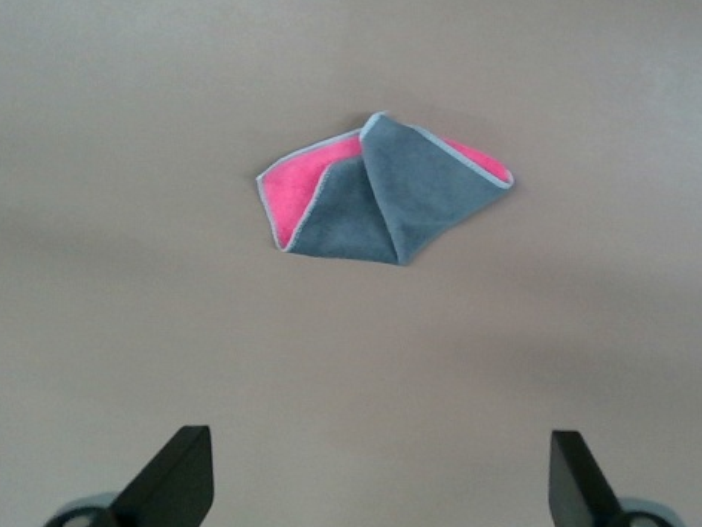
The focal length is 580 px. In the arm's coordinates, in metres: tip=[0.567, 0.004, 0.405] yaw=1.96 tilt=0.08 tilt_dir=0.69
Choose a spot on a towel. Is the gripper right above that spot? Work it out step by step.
Towel: at (369, 192)
Where the gripper would land: (398, 216)
Offset right in the picture ≈ -0.027 m
Offset up in the picture ≈ 0.021 m
Picture right, in the arm's axes = (cos(yaw), sin(yaw)) = (cos(1.96), sin(1.96)) = (-0.379, 0.925)
Picture up, in the arm's axes = (-sin(yaw), cos(yaw)) = (-0.925, -0.379)
Move = offset right × picture right + offset up × picture up = -0.027 × (-0.379, 0.925) + 0.021 × (-0.925, -0.379) = (-0.009, -0.033) m
New position = tip + move = (0.567, 0.004) + (-0.009, -0.033) = (0.558, -0.029) m
Distance to move = √((-0.009)² + (-0.033)²) = 0.034 m
Lined up (within 0.02 m)? 0.034 ≥ 0.02, so no
